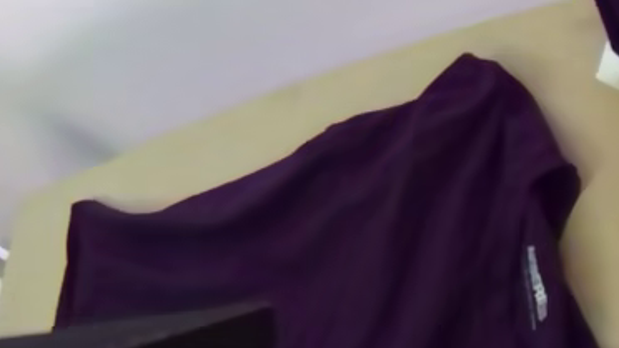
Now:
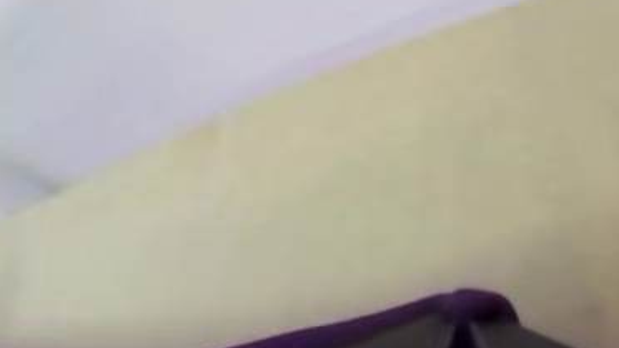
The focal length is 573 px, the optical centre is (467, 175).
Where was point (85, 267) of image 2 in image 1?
[194, 184]
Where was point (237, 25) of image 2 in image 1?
[302, 30]
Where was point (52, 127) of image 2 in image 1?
[132, 100]
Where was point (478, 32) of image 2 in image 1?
[465, 37]
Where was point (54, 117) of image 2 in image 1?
[137, 92]
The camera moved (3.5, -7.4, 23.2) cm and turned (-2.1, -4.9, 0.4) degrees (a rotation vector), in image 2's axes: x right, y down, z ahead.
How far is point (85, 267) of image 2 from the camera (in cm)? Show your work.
Match in image 1: (194, 184)
Lens distortion: too large to triangulate
Estimated depth ≈ 33.4 cm
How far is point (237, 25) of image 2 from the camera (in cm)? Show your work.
Match in image 1: (302, 30)
Lens distortion: too large to triangulate
Estimated depth ≈ 38.2 cm
